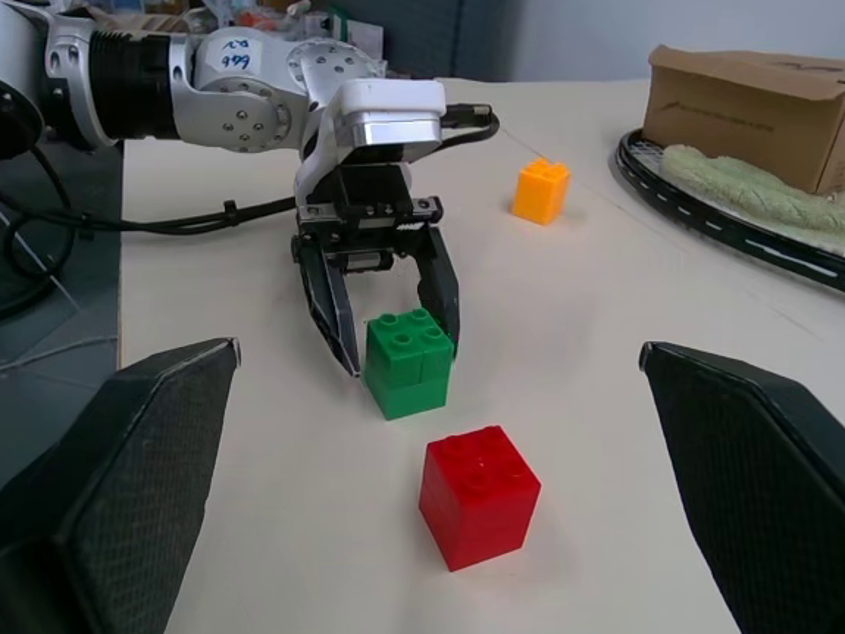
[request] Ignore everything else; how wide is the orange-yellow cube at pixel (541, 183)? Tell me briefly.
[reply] 0.038 meters
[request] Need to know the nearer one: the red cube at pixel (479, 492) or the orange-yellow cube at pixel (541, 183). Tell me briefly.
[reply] It looks like the red cube is nearer.
